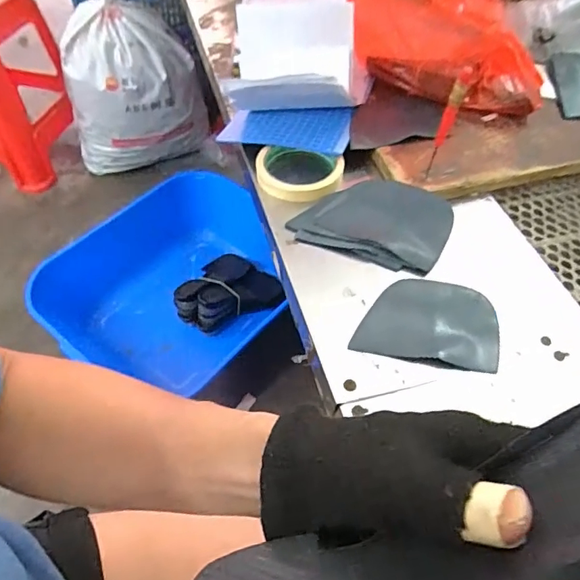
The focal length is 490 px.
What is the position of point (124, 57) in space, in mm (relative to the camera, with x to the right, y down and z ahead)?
(-457, -644, 1346)

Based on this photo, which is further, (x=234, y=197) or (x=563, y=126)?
(x=234, y=197)

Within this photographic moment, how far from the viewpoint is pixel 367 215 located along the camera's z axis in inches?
18.69

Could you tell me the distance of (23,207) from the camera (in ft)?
5.09

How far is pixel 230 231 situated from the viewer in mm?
1396

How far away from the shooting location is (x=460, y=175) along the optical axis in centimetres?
51.2

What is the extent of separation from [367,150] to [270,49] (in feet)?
0.59

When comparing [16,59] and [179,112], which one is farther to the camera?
[16,59]

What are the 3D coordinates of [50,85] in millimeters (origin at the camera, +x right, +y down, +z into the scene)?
(-858, -732, 1743)

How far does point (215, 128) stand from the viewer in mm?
1589

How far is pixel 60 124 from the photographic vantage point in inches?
64.31

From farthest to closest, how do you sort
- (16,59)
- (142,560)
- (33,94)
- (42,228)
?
(16,59)
(33,94)
(42,228)
(142,560)

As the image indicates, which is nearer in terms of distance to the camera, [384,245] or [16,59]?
[384,245]

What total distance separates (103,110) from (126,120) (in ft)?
0.23

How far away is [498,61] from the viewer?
0.55m

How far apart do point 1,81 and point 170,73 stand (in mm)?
486

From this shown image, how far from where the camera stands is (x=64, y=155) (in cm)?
174.9

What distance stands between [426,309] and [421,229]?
0.10 meters

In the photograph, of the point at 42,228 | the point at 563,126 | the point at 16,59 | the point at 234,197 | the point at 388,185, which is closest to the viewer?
the point at 388,185

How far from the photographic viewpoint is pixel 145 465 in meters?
0.25

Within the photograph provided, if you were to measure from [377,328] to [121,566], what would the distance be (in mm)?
283

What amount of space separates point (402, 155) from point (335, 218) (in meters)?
0.12

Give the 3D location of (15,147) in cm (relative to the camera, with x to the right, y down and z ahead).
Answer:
(-84.5, -43.9, 150.1)
